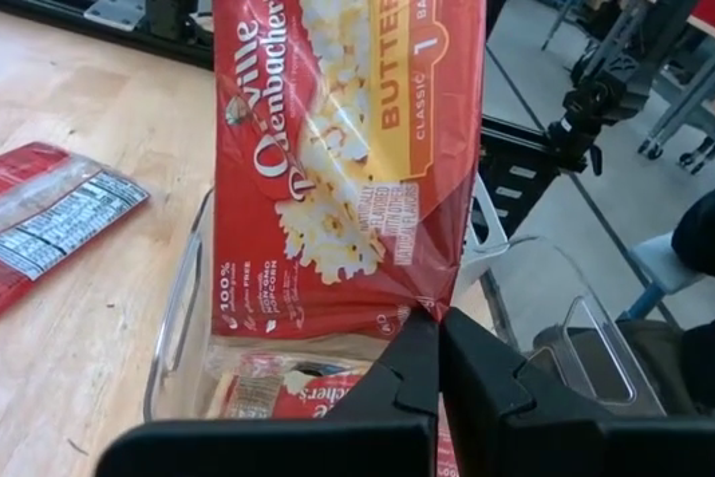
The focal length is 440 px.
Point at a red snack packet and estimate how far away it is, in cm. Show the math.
Pixel: (350, 75)
Edge pixels: (216, 168), (475, 169)
Span in pixels = sqrt((475 - 216)**2 + (169 - 168)**2) = 259 px
Real span ~ 6.2 cm
Depth = focal length * real span / span in pixels = 440 * 6.2 / 259 = 10.5 cm
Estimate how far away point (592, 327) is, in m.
0.293
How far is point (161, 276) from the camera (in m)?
0.311
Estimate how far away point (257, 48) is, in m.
0.103
